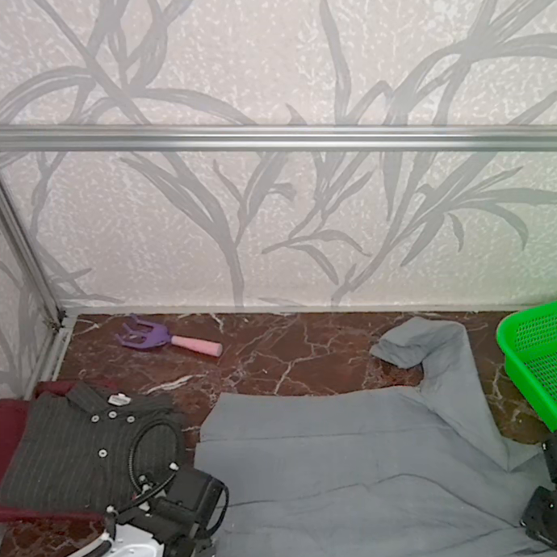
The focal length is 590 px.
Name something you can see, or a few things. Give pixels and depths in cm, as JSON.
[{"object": "purple pink toy rake", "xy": [160, 337], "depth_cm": 120.5}]
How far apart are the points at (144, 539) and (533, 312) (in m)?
0.835
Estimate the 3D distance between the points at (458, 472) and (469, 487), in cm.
3.6
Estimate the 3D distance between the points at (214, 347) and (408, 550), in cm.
53.1
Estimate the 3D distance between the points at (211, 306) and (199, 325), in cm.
7.3
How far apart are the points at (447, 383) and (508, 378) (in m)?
0.141
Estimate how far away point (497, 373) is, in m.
1.150
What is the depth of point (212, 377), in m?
1.144
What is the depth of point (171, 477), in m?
0.744
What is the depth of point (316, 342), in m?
1.202
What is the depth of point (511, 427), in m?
1.070
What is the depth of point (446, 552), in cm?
90.8
